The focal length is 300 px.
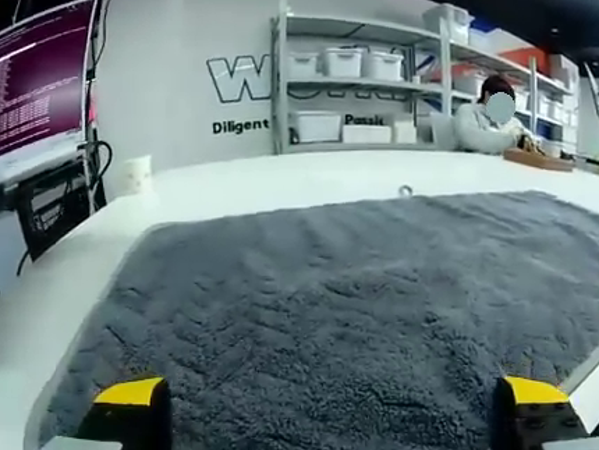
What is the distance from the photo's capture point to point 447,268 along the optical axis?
20.0cm

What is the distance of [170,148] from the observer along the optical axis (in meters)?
2.455

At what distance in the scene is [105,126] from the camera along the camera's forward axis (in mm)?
2116

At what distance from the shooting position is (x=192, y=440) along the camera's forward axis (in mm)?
86

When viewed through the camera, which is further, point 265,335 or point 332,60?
point 332,60

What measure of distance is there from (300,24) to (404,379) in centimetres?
261.7

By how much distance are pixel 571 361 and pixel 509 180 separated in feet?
2.112

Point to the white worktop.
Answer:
[3,367]

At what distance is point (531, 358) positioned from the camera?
0.105 m

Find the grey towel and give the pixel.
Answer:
(351, 325)

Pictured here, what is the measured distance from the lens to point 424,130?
104.48 inches

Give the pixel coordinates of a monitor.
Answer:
(10, 88)

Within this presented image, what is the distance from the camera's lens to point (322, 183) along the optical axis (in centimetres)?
54.7

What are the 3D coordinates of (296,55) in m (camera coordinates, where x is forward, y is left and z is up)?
(2.100, 0.059, 1.370)

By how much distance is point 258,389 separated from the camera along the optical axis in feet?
0.369

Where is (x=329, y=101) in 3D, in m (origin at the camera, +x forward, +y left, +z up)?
(2.699, -0.267, 1.214)

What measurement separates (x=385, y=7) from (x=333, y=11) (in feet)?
1.988

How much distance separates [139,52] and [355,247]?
284.3cm

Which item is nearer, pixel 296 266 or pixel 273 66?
pixel 296 266
